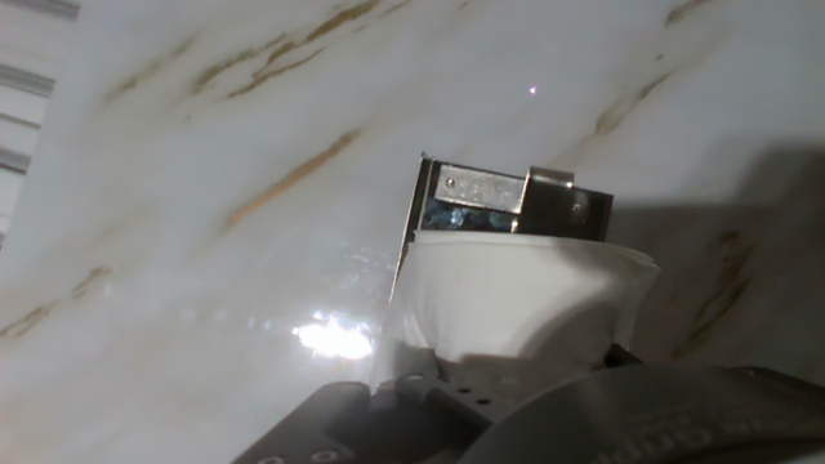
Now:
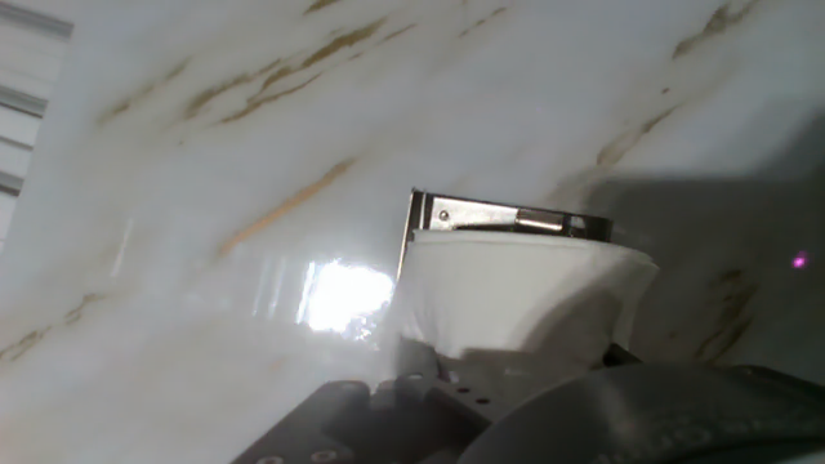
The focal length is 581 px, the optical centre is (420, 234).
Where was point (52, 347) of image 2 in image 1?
[58, 323]
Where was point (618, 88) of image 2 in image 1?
[614, 57]
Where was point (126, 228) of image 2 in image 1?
[133, 203]
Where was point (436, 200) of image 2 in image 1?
[443, 168]
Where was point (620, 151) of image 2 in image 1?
[618, 117]
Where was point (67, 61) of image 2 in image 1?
[73, 41]
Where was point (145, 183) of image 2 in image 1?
[151, 158]
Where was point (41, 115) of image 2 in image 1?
[48, 95]
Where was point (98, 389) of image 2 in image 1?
[105, 364]
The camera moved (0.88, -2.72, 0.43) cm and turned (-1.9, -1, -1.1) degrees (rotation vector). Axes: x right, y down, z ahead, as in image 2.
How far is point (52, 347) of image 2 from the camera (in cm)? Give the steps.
Match in image 1: (58, 323)
Lens distortion: small
Corrected for the turn = (58, 323) rotated by (1.9, 1, 1.1) degrees = (72, 296)
Parallax in y = 296 − 347 = -51 px
Pixels from centre = 296 − 234 = 62 px
Depth = (focal length × move down − pixels from centre × move ahead) / parallax = (581 × (-2.72) − 62 × 0.43) / (-51) = (-1580.32 − 26.66) / (-51) = -1606.98 / (-51) = 31.5 cm
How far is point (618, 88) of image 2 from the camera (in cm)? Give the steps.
Match in image 1: (614, 57)
Lens distortion: small
Corrected for the turn = (614, 57) rotated by (1.9, 1, 1.1) degrees = (631, 39)
Parallax in y = 39 − 88 = -49 px
Pixels from centre = 39 − 234 = -195 px
Depth = (focal length × move down − pixels from centre × move ahead) / parallax = (581 × (-2.72) − (-195) × 0.43) / (-49) = (-1580.32 − (-83.85)) / (-49) = -1496.47 / (-49) = 30.5 cm
